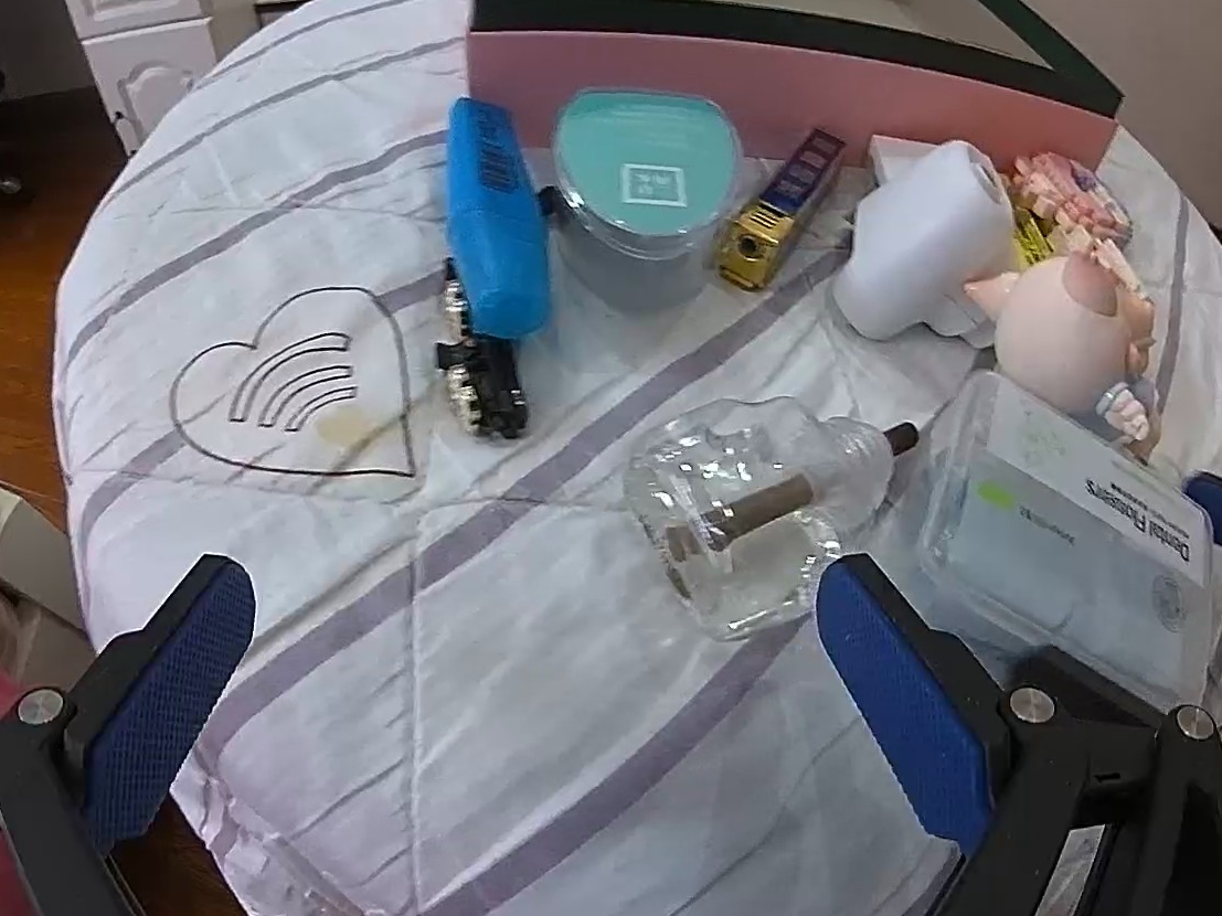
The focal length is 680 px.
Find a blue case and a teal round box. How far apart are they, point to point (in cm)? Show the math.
Blue case: at (492, 208), depth ≈ 16.8 cm
Teal round box: at (646, 163), depth ≈ 17.4 cm
Difference in the image plane ≈ 4.3 cm
Depth difference = 17.4 - 16.8 = 0.6 cm
Straight-line distance = √(difference in the image plane² + depth difference²) = √(4.3² + 0.6²) = 4.3 cm
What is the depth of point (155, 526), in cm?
14.1
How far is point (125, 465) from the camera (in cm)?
15.1
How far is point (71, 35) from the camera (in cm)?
146.1
